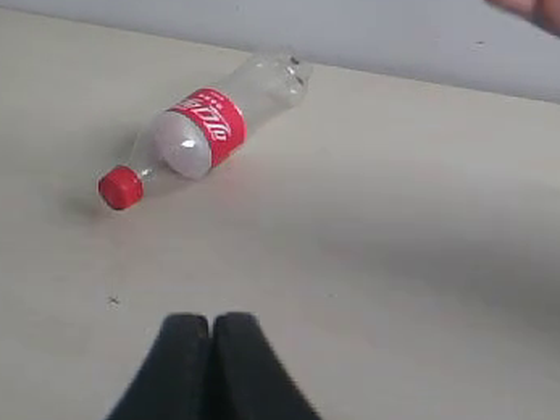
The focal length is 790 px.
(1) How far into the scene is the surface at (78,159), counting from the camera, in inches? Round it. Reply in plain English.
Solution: From the viewpoint of this photo, the surface at (78,159) is 27 inches away.
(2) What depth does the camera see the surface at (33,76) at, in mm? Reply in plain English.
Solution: Looking through the camera, the surface at (33,76) is about 805 millimetres away.
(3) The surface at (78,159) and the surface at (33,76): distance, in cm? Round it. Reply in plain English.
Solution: The direct distance between the surface at (78,159) and the surface at (33,76) works out to 17 centimetres.
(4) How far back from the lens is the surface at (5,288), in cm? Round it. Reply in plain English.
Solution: Relative to the camera, the surface at (5,288) sits at a depth of 56 centimetres.
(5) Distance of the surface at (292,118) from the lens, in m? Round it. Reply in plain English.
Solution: Seen from the camera, the surface at (292,118) lies at a depth of 0.73 metres.
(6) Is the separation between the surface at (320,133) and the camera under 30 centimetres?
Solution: no
